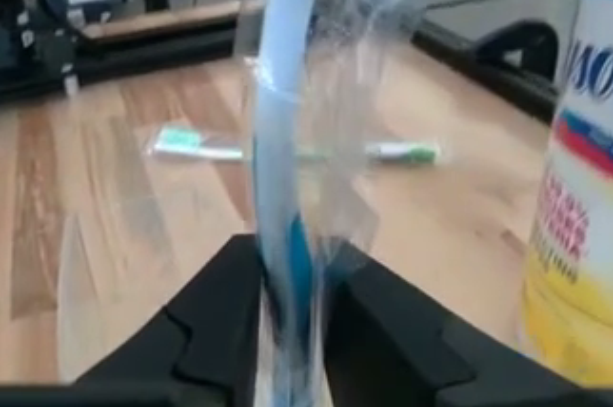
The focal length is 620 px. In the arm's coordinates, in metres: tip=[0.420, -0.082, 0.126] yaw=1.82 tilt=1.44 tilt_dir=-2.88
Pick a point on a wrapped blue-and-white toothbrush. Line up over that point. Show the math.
Wrapped blue-and-white toothbrush: at (290, 96)
Going straight down, the gripper lands at: (288, 259)
Error right in the picture ≈ 0.002 m
Error up in the picture ≈ -0.010 m (measured parallel to the ground, though from here the point appears above the landing spot)
Picture right, in the arm's axes = (cos(yaw), sin(yaw)) = (cos(1.82), sin(1.82)) = (-0.247, 0.969)
Picture up, in the arm's axes = (-sin(yaw), cos(yaw)) = (-0.969, -0.247)
Move = error right × picture right + error up × picture up = 0.002 × (-0.247, 0.969) + (-0.010) × (-0.969, -0.247) = (0.009, 0.004) m
New position = tip + move = (0.420, -0.082) + (0.009, 0.004) = (0.429, -0.078) m
Length of the move = √(0.009² + 0.004²) = 0.010 m
Lined up already (within 0.02 m)? 0.010 < 0.02, so yes
